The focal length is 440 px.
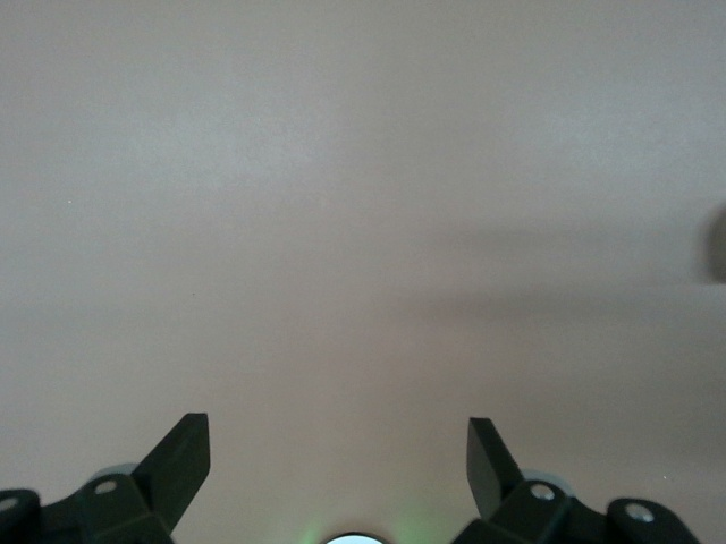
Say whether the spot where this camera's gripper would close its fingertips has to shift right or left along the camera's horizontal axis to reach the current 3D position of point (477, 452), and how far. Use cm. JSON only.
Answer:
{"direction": "right", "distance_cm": 4.5}

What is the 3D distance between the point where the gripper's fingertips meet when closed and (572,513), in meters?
0.086

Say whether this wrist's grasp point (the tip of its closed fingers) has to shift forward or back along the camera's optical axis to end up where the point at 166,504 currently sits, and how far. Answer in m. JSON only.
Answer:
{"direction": "back", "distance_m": 0.042}

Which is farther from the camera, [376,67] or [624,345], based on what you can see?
[624,345]

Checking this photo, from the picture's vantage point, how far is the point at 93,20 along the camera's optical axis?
1.802ft

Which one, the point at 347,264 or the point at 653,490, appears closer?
the point at 347,264

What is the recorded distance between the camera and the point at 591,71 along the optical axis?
0.556m

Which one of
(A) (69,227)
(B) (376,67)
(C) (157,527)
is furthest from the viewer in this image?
(A) (69,227)

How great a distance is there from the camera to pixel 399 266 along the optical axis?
60.7 centimetres

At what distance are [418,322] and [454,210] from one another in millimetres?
163

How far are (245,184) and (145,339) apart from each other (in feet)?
0.883

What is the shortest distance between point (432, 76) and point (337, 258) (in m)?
0.267

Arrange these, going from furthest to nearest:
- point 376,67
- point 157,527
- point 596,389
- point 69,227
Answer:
point 596,389 → point 69,227 → point 376,67 → point 157,527

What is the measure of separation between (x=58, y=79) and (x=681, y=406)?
97.4 centimetres

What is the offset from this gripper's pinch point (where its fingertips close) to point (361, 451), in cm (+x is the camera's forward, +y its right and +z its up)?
(49.7, 0.2, -20.2)

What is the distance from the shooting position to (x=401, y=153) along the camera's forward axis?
57.8 centimetres

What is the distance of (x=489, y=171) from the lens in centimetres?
58.1

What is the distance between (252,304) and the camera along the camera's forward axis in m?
0.619

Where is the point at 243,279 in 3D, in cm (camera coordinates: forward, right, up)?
(61.2, -17.1, -0.3)

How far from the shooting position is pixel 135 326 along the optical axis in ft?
2.057

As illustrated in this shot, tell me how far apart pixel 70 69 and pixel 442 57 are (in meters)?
0.477

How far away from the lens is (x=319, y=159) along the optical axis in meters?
0.580

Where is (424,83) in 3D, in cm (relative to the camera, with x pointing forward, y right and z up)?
(56.1, 7.5, 24.8)

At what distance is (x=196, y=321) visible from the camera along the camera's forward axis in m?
0.624

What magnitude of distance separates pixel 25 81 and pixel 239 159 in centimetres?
29.0

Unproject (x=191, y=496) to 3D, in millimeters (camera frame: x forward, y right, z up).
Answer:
(136, -55, -69)

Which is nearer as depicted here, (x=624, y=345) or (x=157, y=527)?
(x=157, y=527)
